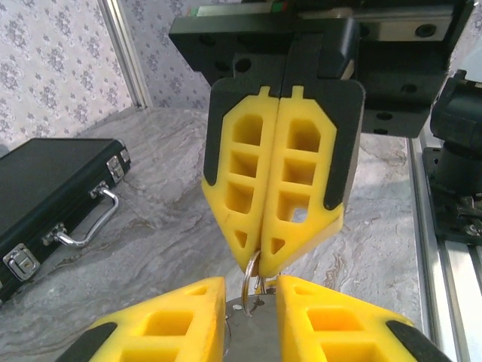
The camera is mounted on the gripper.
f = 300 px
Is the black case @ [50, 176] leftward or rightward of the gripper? The answer is left.
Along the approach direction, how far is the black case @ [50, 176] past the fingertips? 31.6 cm more.
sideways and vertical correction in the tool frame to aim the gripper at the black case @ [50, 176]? It's 28.8 cm left and 10.6 cm down in the gripper's frame.
